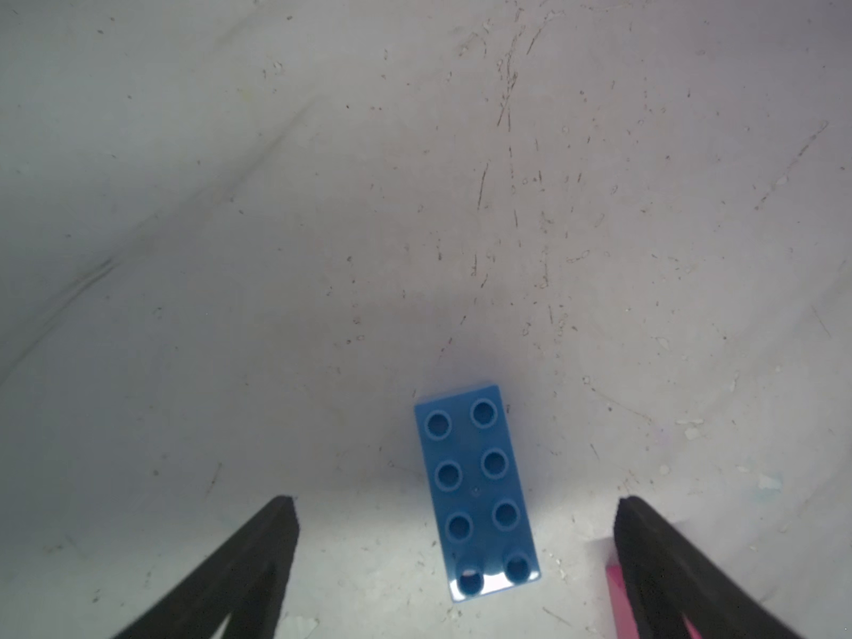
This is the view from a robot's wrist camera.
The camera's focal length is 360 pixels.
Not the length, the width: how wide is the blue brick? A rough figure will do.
31 mm

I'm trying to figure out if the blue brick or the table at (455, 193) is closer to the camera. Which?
The blue brick

